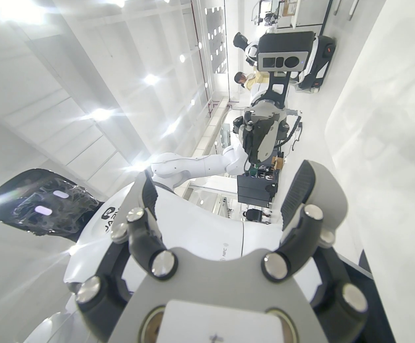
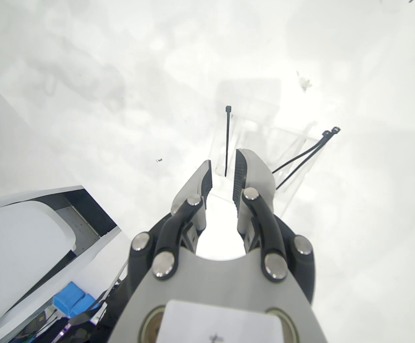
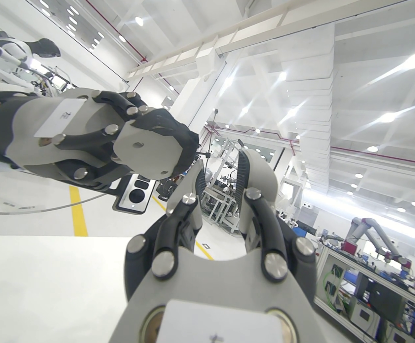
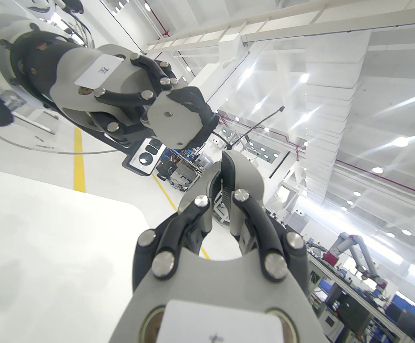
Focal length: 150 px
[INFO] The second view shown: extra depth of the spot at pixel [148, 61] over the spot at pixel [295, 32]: 6.1 cm.
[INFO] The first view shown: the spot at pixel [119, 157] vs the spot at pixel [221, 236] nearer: The spot at pixel [221, 236].
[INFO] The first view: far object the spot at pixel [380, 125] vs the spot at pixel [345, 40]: The spot at pixel [345, 40].
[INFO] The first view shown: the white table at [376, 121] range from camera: 24.0 cm.
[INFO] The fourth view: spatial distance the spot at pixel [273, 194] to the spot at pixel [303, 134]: 299.8 cm.
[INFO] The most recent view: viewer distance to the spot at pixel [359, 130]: 340.5 cm.
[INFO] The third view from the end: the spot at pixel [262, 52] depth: 12.9 cm.
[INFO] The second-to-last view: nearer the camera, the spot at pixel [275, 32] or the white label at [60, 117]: The white label at [60, 117].
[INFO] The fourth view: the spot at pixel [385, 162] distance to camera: 353.4 cm.
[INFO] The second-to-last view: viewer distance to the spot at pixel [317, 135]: 423.8 cm.
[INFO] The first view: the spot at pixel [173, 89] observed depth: 517.7 cm.
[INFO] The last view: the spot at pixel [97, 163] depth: 224.6 cm.
